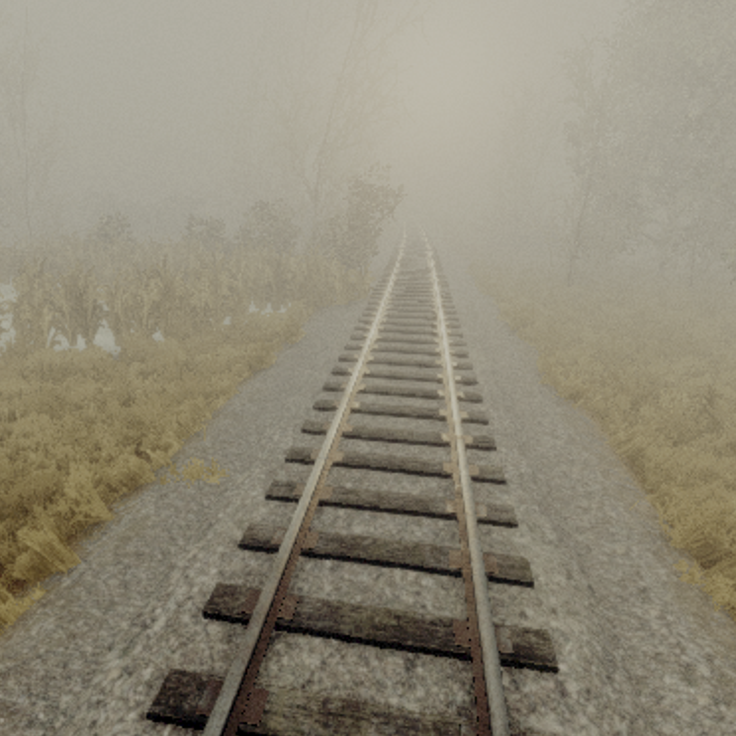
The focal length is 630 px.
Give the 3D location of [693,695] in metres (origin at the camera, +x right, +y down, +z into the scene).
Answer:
(2.18, 2.24, 4.40)

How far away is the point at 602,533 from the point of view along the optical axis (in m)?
6.64

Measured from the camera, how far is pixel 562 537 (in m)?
6.34

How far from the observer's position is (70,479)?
6181 mm

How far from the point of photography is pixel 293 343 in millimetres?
14909

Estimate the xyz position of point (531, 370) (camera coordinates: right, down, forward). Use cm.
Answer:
(313, 17, 1340)

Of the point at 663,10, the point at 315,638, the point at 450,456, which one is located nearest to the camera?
the point at 315,638

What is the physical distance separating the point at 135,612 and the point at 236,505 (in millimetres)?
1813

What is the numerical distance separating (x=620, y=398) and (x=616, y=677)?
735 centimetres

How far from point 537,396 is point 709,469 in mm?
3140

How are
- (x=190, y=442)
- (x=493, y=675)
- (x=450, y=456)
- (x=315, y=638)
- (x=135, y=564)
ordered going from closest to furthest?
(x=493, y=675)
(x=315, y=638)
(x=135, y=564)
(x=450, y=456)
(x=190, y=442)

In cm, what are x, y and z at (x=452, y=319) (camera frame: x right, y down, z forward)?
(204, -112, 1730)

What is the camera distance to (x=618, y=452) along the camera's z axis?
961cm

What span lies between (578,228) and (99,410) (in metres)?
22.1

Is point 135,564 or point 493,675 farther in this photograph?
point 135,564

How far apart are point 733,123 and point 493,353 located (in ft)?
50.3

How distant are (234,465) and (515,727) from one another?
4677mm

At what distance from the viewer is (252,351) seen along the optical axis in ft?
42.3

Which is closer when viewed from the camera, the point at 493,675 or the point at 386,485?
the point at 493,675

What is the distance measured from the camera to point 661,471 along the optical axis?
902 centimetres

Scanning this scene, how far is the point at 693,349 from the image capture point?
1613cm

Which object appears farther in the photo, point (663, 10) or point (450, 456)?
point (663, 10)

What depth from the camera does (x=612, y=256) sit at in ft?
92.4
